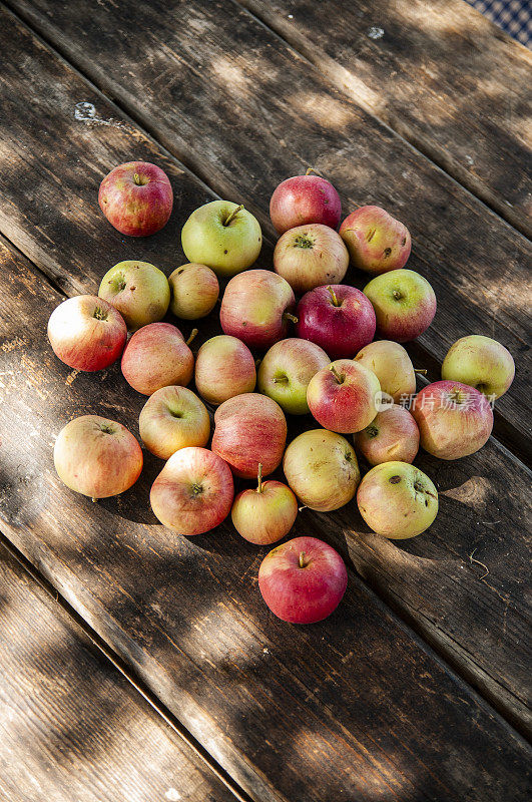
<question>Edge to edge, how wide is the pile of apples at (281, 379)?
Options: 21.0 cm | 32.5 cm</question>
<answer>32.5 cm</answer>
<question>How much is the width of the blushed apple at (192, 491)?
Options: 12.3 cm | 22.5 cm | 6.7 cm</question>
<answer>6.7 cm</answer>
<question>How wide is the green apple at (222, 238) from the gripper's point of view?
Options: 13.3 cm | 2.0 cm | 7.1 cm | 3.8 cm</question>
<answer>7.1 cm</answer>
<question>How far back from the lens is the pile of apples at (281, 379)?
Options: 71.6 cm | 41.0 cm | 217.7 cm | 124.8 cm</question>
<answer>71.6 cm</answer>
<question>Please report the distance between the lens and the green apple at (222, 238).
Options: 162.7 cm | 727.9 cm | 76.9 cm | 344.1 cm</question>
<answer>76.9 cm</answer>
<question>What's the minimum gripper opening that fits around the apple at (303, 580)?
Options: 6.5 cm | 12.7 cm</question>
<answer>6.5 cm</answer>
